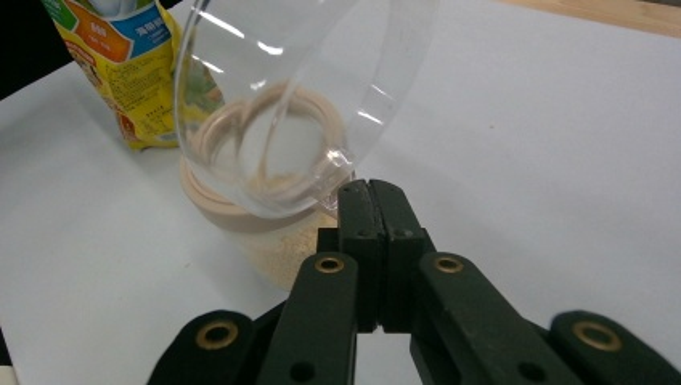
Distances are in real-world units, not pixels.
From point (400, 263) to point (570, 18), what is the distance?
364 mm

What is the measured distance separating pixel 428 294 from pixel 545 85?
276 mm

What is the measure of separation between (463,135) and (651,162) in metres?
0.115

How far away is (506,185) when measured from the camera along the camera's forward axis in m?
0.229

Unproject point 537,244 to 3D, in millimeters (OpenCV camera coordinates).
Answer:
(114, 30, 201)

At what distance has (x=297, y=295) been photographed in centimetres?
6.3

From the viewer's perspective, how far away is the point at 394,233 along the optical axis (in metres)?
0.081

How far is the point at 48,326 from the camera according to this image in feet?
0.757

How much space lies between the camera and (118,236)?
267 millimetres

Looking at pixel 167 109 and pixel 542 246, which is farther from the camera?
pixel 167 109

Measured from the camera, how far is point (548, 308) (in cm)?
17.9

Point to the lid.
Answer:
[305,79]

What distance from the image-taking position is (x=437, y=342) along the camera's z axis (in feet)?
0.220

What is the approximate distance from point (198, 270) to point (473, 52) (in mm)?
297

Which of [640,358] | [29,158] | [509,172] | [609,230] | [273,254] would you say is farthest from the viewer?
[29,158]

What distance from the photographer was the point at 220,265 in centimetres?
23.3

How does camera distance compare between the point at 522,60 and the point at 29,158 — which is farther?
the point at 29,158

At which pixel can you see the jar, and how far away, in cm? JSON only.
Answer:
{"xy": [281, 254], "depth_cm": 16.8}

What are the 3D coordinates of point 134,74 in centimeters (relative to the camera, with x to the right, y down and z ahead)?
(-14.3, -8.2, 24.1)
